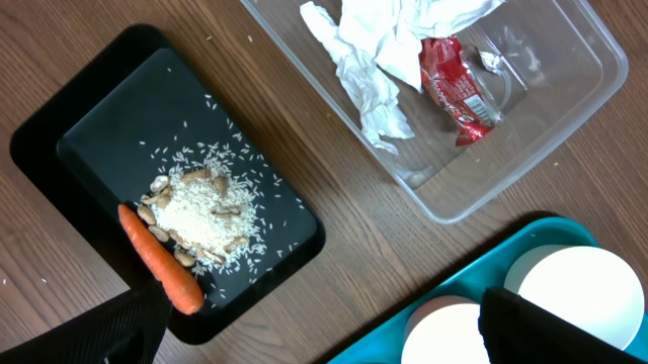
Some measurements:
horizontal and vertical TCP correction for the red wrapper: Right: 11.6 centimetres / up: 2.2 centimetres
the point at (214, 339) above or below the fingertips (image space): Below
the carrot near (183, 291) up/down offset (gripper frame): Down: 16.9 centimetres
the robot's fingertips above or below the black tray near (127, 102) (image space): Below
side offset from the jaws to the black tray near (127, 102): Left: 20.1 centimetres
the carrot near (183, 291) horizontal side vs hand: Left
